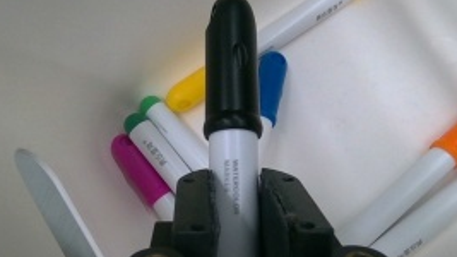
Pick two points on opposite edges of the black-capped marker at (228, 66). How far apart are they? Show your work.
Real span ≈ 1.6 cm
Opposite edges: (206, 66), (257, 66)
Span in pixels = 257 − 206 = 51 px
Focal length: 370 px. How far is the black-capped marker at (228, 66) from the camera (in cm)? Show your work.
Depth = focal length × real span ÷ span in pixels = 370 × 1.6 ÷ 51 = 11.6 cm
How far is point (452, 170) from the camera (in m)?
0.201
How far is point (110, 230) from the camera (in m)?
0.181
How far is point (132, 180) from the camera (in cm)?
21.0
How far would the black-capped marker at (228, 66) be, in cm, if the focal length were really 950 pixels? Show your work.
Depth = focal length × real span ÷ span in pixels = 950 × 1.6 ÷ 51 = 29.8 cm
